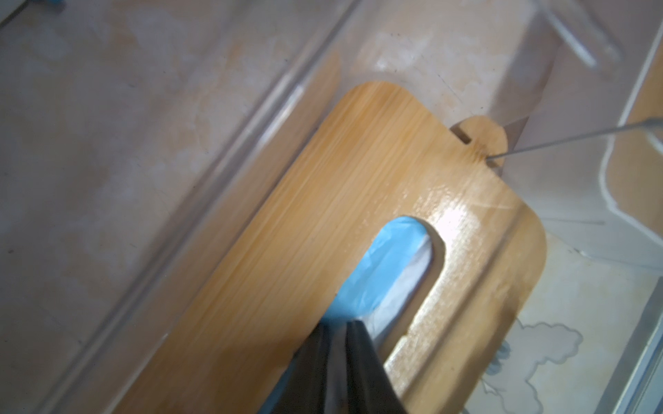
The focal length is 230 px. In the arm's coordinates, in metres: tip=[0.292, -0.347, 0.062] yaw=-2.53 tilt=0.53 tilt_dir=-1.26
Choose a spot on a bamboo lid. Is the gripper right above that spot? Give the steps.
Bamboo lid: pixel (323, 215)
Where the gripper would land: (335, 336)
Error right in the picture ≈ -0.005 m
Error up in the picture ≈ 0.046 m
Picture right, in the arm's axes = (cos(yaw), sin(yaw)) = (cos(-2.53), sin(-2.53)) = (-0.819, -0.574)
Picture up, in the arm's axes = (-sin(yaw), cos(yaw)) = (0.574, -0.819)
Move = error right · picture right + error up · picture up = -0.005 · (-0.819, -0.574) + 0.046 · (0.574, -0.819) = (0.030, -0.035) m
Goal = tip + move = (0.292, -0.347) + (0.030, -0.035) = (0.322, -0.382) m
Length of the move = √(0.030² + (-0.035)²) = 0.046 m
Lined up (within 0.02 m)? 0.046 ≥ 0.02, so no
